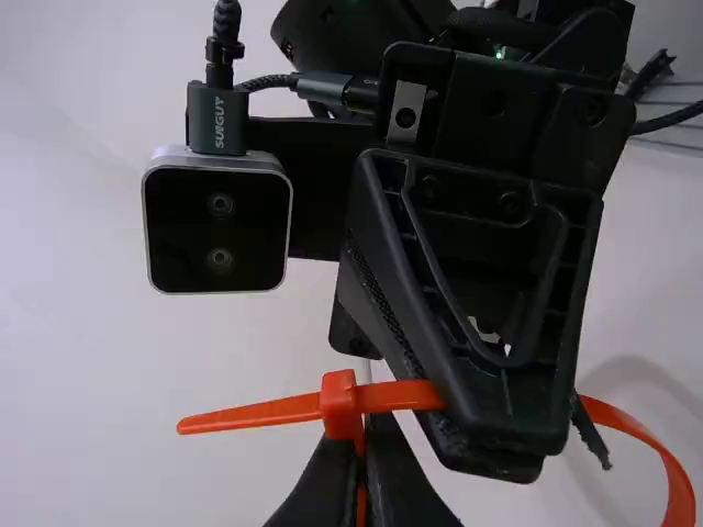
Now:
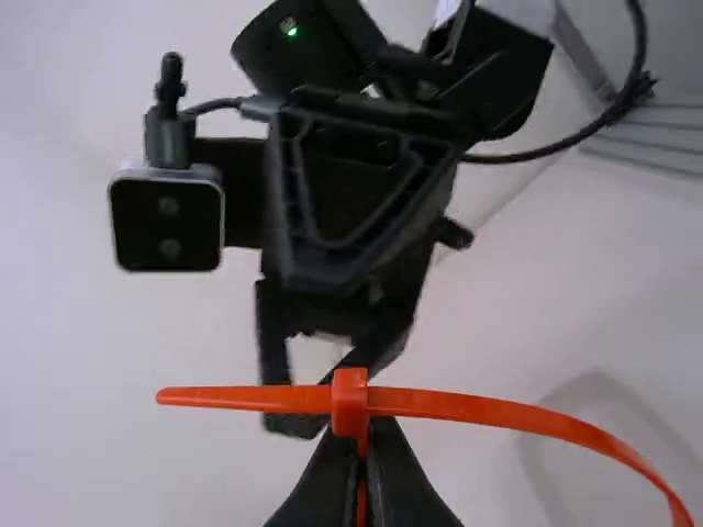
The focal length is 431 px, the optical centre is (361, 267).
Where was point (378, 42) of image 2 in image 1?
moved
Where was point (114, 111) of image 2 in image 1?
[135, 125]
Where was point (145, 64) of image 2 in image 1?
[162, 77]
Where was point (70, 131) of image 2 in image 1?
[95, 147]
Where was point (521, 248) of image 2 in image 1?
hidden
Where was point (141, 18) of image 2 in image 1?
[156, 32]
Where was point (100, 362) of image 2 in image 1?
[143, 368]
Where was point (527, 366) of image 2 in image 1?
hidden
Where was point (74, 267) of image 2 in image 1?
[110, 278]
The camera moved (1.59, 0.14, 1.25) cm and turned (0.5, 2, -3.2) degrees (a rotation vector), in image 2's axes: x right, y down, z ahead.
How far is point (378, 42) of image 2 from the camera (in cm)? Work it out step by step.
In image 1: it moved, so can't triangulate
Depth by eye ≈ 23.3 cm
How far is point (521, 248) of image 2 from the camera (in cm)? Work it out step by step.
In image 1: hidden, so can't triangulate
Depth by eye ≈ 78.2 cm
